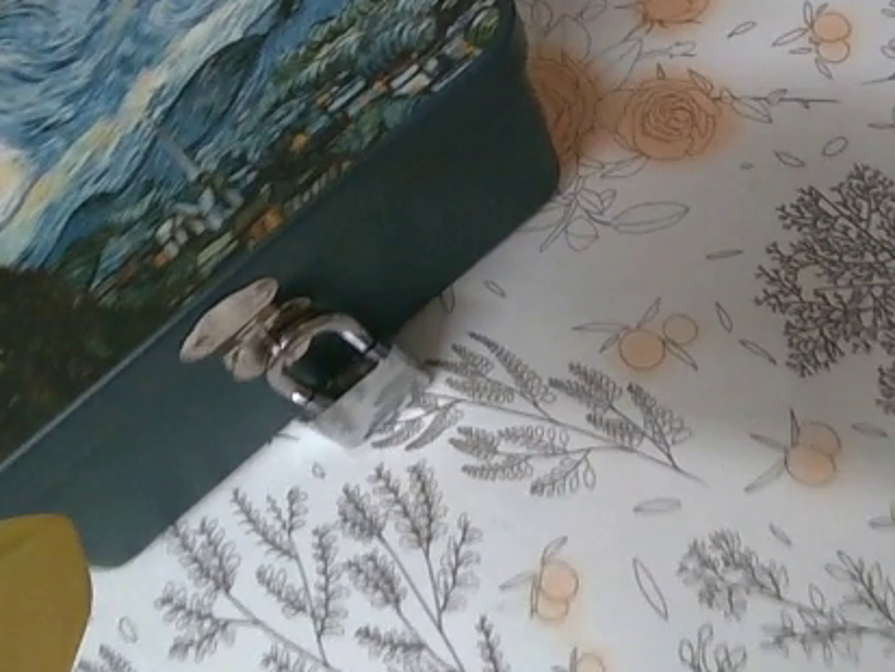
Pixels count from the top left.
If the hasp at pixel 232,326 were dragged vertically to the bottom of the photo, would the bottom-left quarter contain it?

yes

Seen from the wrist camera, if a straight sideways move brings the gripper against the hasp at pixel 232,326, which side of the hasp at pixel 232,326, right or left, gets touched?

right

